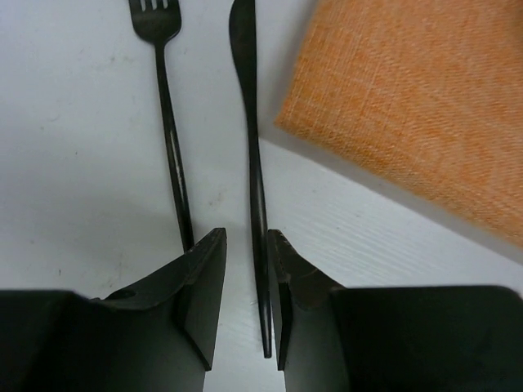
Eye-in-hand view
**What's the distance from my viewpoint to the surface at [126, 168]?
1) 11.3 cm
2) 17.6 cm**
2

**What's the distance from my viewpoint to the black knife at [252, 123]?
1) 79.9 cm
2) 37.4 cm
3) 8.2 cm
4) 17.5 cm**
4

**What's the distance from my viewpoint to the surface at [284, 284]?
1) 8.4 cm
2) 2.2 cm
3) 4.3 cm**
1

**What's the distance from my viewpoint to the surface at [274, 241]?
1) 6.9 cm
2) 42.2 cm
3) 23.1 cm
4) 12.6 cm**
4

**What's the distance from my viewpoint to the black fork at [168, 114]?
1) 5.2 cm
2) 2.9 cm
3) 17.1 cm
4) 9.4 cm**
3

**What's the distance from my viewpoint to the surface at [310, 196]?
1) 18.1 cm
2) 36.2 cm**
1

